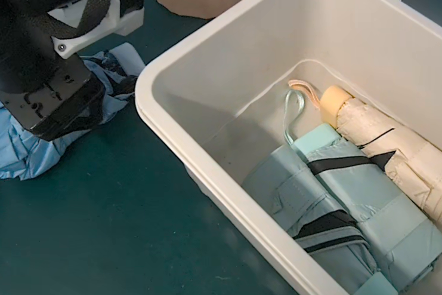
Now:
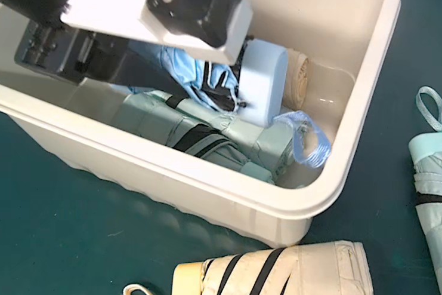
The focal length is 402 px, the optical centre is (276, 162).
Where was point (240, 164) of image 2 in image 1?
[367, 272]
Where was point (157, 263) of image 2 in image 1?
out of view
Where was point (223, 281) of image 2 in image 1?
out of view
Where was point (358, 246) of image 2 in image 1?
out of view
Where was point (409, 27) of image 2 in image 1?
out of view
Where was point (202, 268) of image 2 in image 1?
out of view
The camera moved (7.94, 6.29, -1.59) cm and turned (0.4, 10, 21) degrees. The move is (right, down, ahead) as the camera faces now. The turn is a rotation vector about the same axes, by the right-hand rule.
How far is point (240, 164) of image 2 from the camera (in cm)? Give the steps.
In image 1: (367, 272)
Lens distortion: small, but non-square pixels can throw off triangulation
Depth ≈ 36.3 cm
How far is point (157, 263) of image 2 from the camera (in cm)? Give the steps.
In image 1: out of view, so can't triangulate
Depth ≈ 36.0 cm
